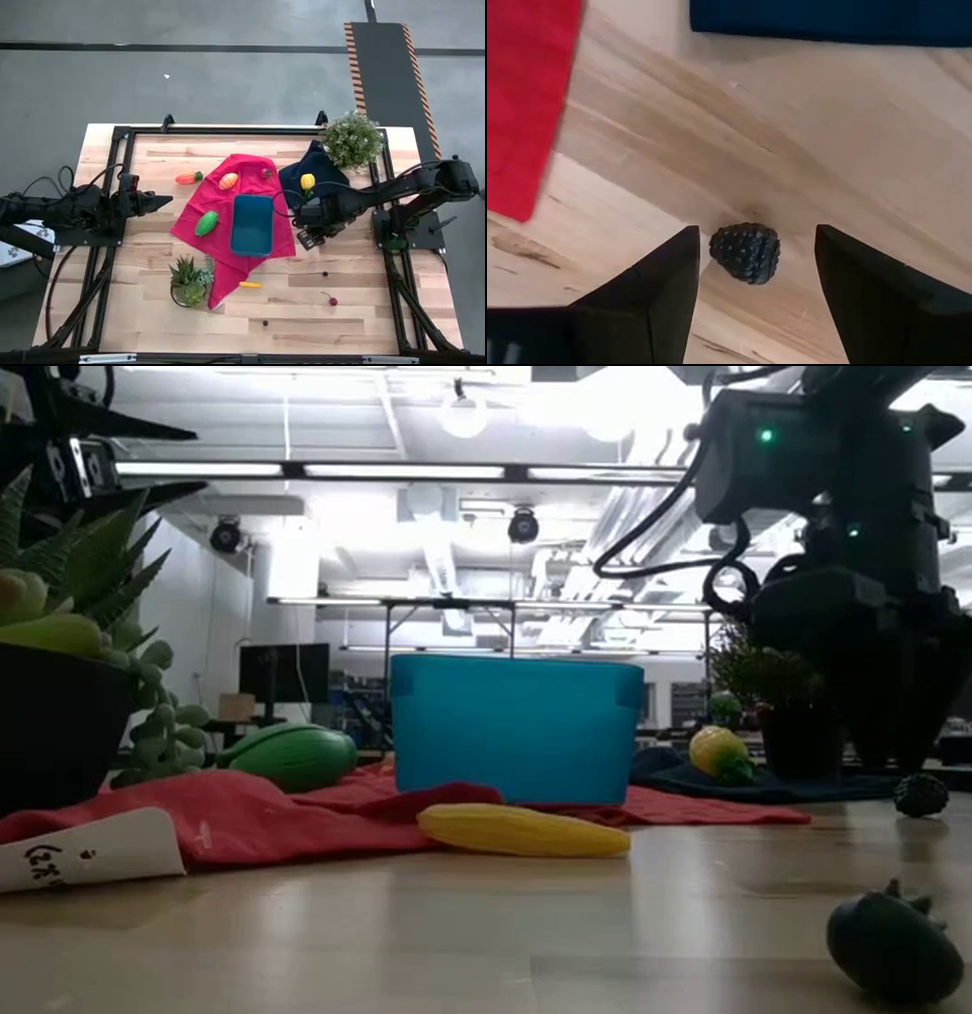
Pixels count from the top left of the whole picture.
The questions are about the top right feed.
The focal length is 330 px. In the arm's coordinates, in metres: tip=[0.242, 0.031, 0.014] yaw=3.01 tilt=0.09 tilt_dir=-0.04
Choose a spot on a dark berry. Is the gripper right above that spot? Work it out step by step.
Dark berry: pixel (745, 251)
Where the gripper would land: (763, 208)
Gap right in the image ≈ -0.007 m
Gap up in the image ≈ -0.011 m
Image right, in the arm's axes = (cos(yaw), sin(yaw)) = (cos(3.01), sin(3.01)) = (-0.991, 0.131)
Image up, in the arm's axes = (-sin(yaw), cos(yaw)) = (-0.131, -0.991)
Move = gap right × image right + gap up × image up = -0.007 × (-0.991, 0.131) + (-0.011) × (-0.131, -0.991) = (0.008, 0.010) m
Goal = tip + move = (0.242, 0.031) + (0.008, 0.010) = (0.250, 0.041) m
Distance to move = √(0.008² + 0.010²) = 0.013 m
Lined up (within 0.02 m)? 0.013 < 0.02, so yes
